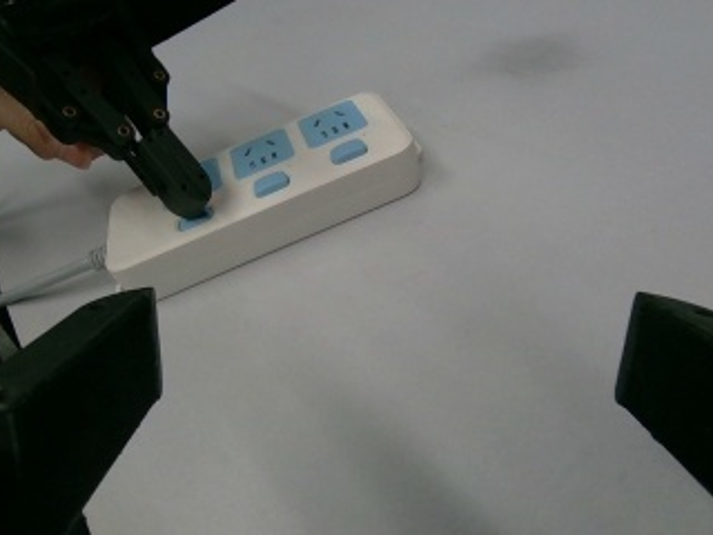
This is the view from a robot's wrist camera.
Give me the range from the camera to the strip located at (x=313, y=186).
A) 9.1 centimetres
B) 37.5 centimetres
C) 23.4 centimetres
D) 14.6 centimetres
C
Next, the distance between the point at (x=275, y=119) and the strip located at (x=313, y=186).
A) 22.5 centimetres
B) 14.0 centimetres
B
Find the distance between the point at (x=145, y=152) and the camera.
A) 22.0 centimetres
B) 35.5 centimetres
A
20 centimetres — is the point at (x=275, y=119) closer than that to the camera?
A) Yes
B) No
B
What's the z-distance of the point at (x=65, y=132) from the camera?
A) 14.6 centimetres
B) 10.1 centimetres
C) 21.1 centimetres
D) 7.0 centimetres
C
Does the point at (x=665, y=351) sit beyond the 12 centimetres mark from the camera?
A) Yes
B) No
B
